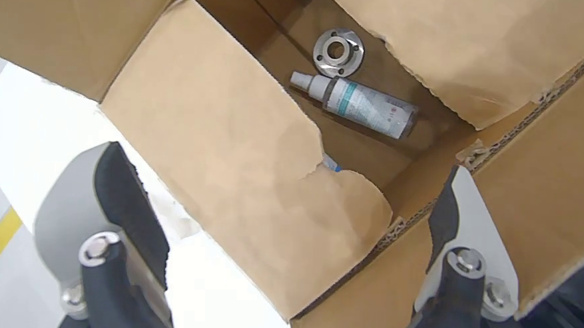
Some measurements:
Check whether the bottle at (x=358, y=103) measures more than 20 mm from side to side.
Yes.
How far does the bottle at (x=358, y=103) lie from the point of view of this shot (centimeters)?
Around 33.0 cm.
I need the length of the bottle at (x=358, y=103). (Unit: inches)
Around 5.5 in.
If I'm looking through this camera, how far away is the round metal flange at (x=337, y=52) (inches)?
Around 14.4 in.
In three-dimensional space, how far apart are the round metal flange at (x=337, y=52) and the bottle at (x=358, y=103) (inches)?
Around 3.0 in.
